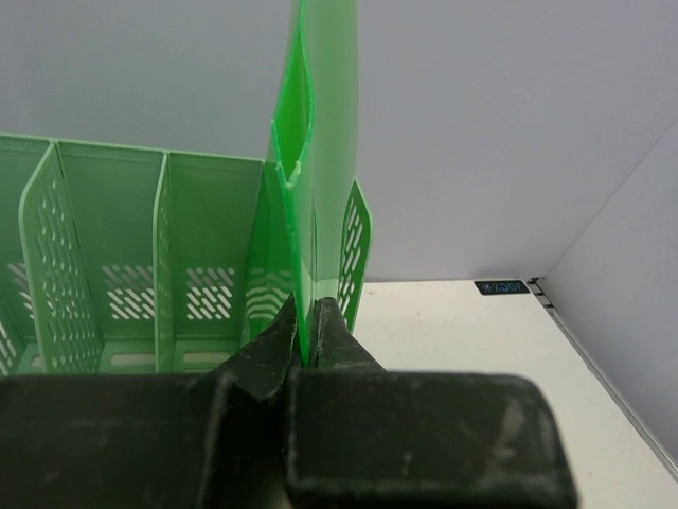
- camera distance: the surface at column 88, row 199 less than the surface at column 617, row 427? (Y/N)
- Y
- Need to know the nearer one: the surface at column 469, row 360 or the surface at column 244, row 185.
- That's the surface at column 244, row 185.
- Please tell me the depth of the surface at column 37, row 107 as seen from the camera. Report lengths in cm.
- 38.0 centimeters, roughly.
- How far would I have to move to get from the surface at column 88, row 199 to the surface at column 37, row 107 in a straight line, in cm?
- I get 12.5 centimeters.
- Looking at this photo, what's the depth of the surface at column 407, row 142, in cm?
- 51.3 centimeters.
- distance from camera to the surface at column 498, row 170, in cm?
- Roughly 58.4 centimeters.
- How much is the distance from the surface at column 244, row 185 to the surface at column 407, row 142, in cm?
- They're about 25.4 centimeters apart.
